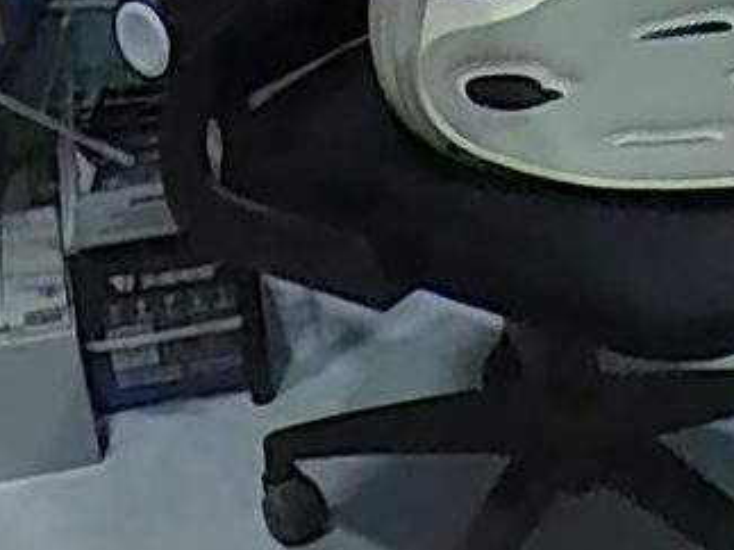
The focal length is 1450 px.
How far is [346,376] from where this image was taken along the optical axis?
5.198ft

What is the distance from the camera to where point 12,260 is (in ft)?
4.76

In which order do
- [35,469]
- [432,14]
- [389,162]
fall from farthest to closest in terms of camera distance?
[35,469] > [432,14] > [389,162]

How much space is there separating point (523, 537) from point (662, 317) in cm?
29.8

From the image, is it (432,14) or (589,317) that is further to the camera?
(432,14)

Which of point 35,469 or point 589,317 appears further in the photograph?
point 35,469

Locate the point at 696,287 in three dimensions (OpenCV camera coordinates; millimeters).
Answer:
(219, 8, 971)

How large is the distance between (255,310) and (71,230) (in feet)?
0.67

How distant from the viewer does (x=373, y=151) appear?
97.2 centimetres

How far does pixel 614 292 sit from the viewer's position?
980 mm

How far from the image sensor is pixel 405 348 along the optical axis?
1576 millimetres

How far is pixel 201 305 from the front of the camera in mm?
1466

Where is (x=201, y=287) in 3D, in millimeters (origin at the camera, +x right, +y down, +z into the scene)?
(-168, 13, 1460)

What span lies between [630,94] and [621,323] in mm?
190

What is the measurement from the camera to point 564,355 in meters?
1.29

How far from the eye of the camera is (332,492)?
128.9cm

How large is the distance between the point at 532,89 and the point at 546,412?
30.4 centimetres

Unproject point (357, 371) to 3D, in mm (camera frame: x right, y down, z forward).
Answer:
(-10, 105, 1579)

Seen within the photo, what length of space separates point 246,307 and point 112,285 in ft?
0.45

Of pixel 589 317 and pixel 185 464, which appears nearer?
pixel 589 317

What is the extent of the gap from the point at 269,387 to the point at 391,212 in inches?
22.74

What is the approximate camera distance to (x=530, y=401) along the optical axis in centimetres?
127.0

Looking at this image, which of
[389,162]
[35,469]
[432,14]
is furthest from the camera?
[35,469]
